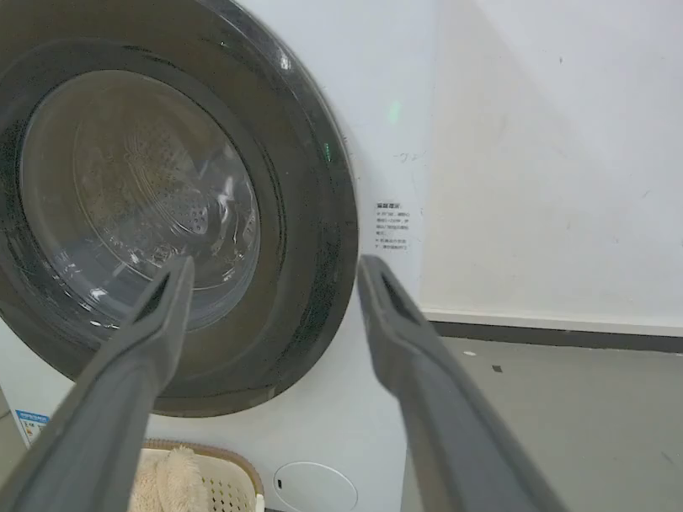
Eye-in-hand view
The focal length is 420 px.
A straight line from the surface at [344, 77] to the surface at [5, 448] would be 886mm long.
The distance from the camera to the surface at [669, 438] is 797mm.
Of the surface at [50, 450] and the surface at [333, 19], the more distant from the viewpoint is the surface at [333, 19].
The surface at [669, 438] lies at a distance from the surface at [333, 19] of about 891mm.
